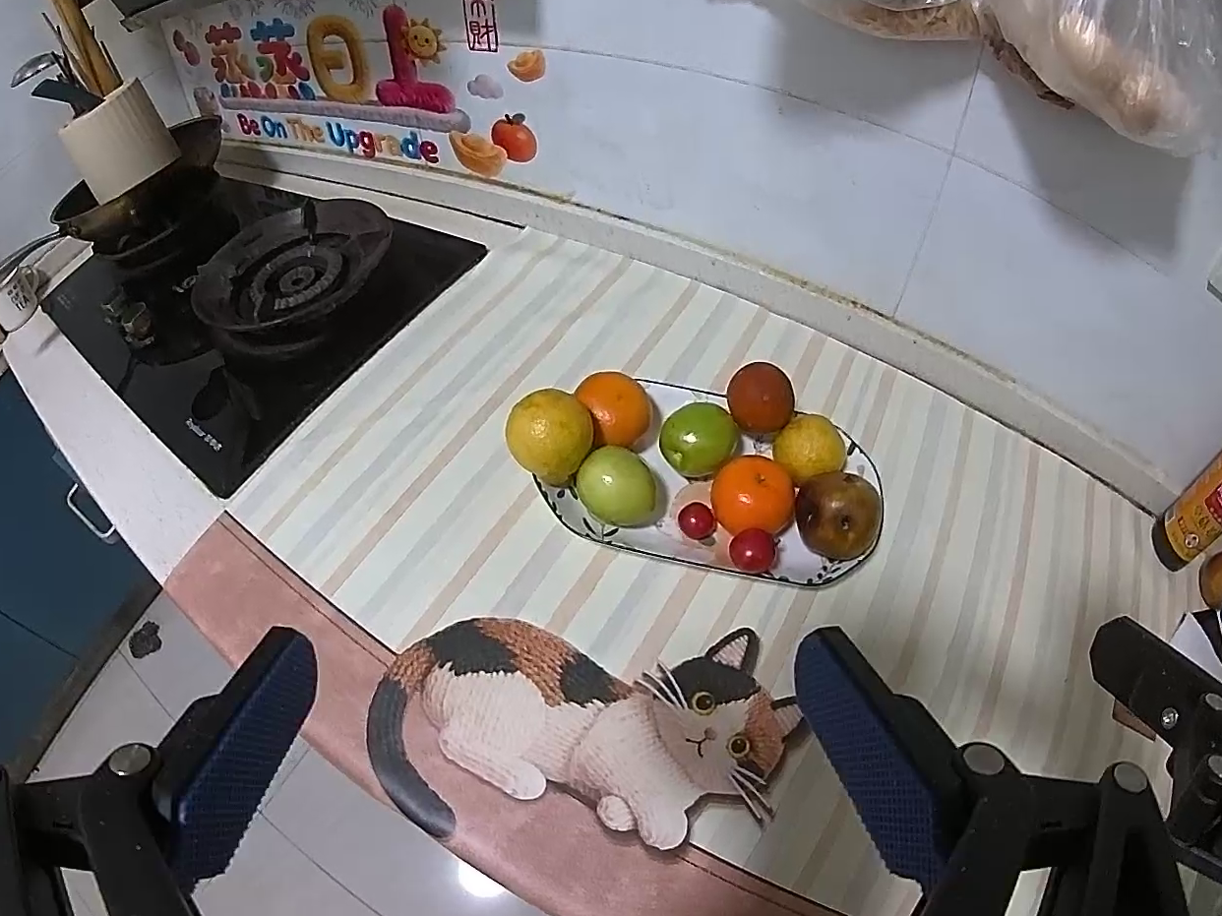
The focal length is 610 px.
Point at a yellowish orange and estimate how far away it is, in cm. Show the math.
Location: (549, 434)
Edge pixels: (522, 468), (577, 398)
Apparent size = sqrt((577 - 522)^2 + (468 - 398)^2) = 89 px
True size ≈ 6.2 cm
Distance = focal length * true size / apparent size = 610 * 6.2 / 89 = 42.5 cm
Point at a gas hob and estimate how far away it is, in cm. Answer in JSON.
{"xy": [272, 320], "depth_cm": 54.1}
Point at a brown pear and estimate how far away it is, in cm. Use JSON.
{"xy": [841, 514], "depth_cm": 37.3}
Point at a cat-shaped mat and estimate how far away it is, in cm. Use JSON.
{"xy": [587, 719], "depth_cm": 37.4}
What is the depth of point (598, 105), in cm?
52.9
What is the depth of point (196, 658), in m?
1.176
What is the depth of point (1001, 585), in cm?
39.7
